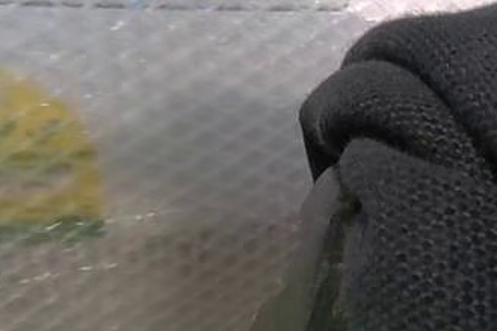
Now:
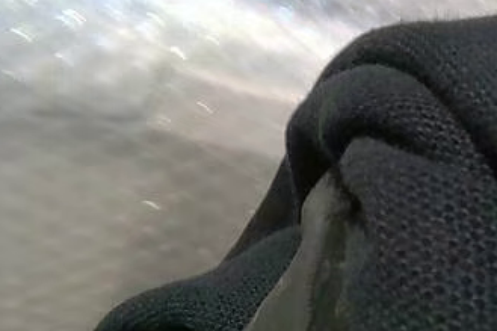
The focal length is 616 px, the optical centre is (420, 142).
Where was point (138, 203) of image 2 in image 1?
hidden
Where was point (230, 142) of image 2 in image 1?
hidden
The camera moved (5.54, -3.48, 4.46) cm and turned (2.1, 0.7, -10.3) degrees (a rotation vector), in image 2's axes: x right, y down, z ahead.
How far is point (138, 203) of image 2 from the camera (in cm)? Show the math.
In image 1: hidden, so can't triangulate
Depth by eye ≈ 18.5 cm
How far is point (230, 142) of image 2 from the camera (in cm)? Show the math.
In image 1: hidden, so can't triangulate
Depth by eye ≈ 18.7 cm
